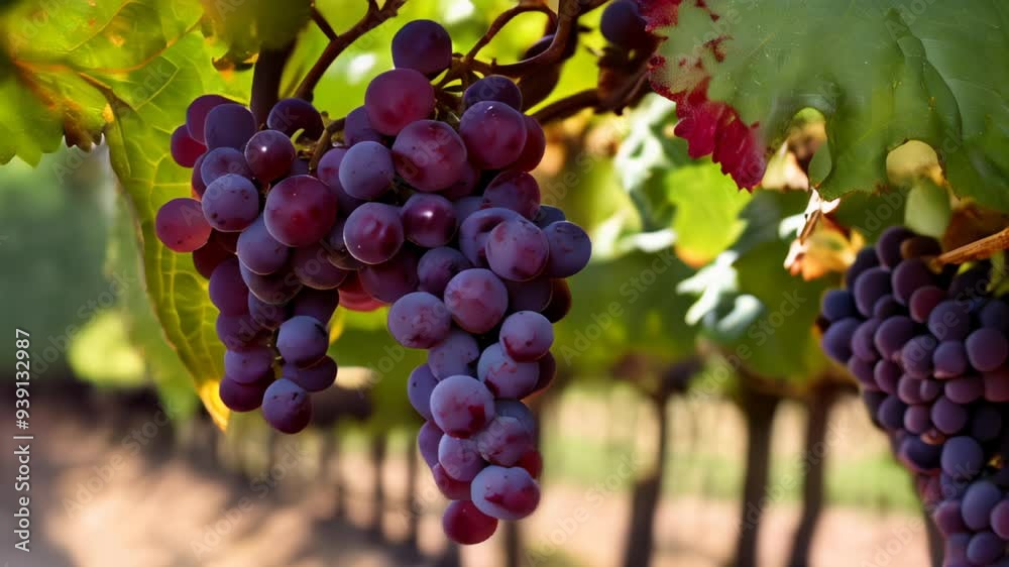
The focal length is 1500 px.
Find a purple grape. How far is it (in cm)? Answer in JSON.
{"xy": [300, 211], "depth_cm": 42.3}
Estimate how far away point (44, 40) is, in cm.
49.1
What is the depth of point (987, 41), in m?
0.414
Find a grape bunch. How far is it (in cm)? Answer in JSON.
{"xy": [398, 250], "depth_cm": 43.0}
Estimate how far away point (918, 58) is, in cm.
41.6
